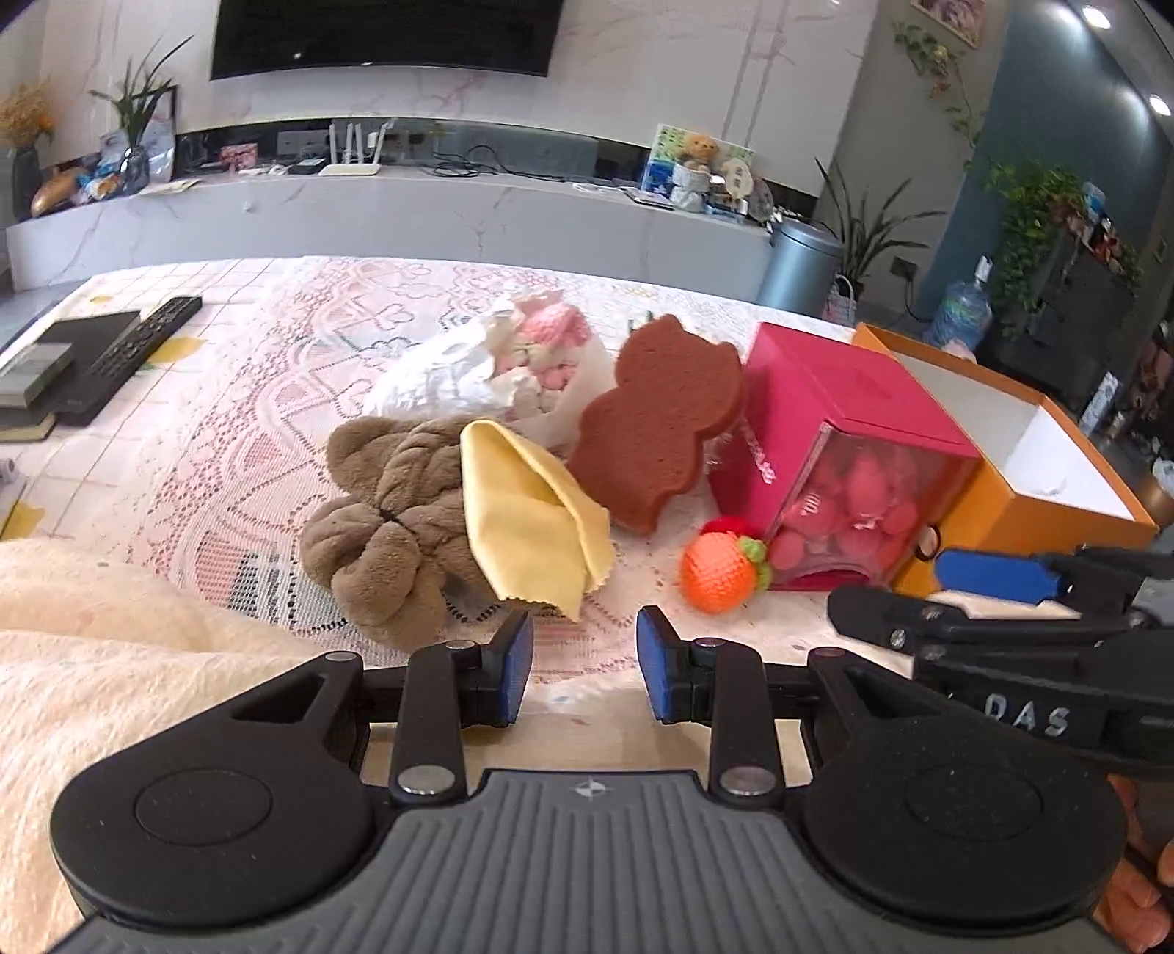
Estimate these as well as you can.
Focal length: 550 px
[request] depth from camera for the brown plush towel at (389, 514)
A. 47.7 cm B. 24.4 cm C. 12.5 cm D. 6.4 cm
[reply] B
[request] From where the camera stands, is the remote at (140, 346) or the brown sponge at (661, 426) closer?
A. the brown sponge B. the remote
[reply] A
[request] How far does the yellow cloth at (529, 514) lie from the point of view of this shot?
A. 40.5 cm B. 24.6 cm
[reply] B
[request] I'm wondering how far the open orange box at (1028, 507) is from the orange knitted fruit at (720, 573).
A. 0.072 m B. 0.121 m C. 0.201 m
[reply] C
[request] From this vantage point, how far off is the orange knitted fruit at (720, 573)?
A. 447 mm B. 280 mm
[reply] B
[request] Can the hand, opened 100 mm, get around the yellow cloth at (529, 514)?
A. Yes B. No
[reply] A
